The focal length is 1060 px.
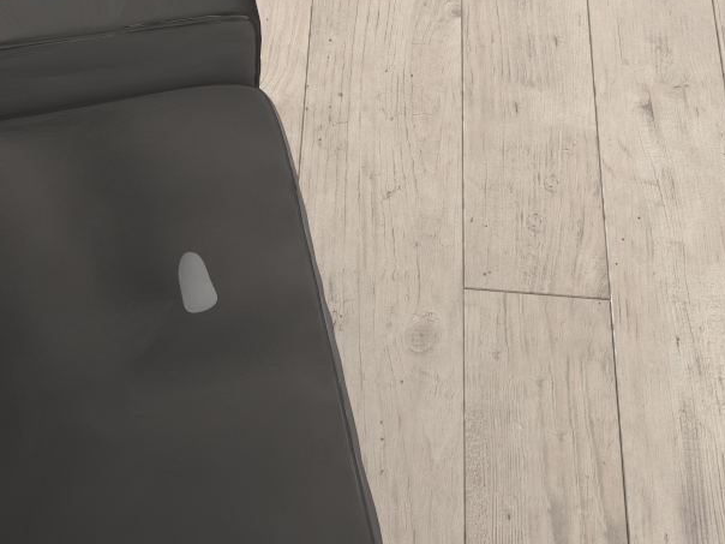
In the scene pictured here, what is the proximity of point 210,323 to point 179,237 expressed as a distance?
94mm

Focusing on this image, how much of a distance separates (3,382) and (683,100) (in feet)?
4.08

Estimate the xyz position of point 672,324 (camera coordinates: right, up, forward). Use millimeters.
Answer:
(452, -75, 1605)

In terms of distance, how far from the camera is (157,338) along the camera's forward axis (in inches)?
38.2

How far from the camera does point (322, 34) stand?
1.76 m

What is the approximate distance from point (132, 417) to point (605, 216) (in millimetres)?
954

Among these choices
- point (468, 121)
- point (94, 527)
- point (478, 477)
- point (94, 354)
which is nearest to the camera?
point (94, 527)

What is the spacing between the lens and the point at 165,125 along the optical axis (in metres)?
1.08

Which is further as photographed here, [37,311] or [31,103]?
[31,103]

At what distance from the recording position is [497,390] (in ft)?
5.05

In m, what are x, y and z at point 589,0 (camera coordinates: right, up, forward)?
(0.39, 0.47, 1.84)

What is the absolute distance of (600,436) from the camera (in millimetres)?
1526

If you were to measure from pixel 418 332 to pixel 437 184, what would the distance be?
25 centimetres

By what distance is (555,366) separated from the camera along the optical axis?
156 cm

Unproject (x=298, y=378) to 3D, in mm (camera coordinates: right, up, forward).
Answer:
(-59, -98, 983)

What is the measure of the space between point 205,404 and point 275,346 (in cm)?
9

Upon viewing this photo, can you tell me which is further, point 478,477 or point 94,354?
point 478,477

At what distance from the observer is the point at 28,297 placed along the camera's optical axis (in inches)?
38.5

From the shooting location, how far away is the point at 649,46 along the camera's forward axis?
5.94ft

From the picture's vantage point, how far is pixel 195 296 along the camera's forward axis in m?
0.99

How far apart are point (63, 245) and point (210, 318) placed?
167 mm

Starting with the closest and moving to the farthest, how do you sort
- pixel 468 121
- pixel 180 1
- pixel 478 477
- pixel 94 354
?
pixel 94 354 → pixel 180 1 → pixel 478 477 → pixel 468 121

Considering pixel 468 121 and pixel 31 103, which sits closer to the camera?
pixel 31 103
